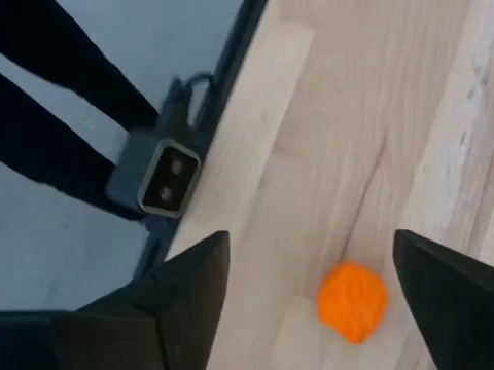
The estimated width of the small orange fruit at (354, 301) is 3.7 centimetres.
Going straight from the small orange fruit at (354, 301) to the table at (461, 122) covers 12.7 centimetres.
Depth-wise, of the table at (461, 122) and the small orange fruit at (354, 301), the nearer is the small orange fruit.
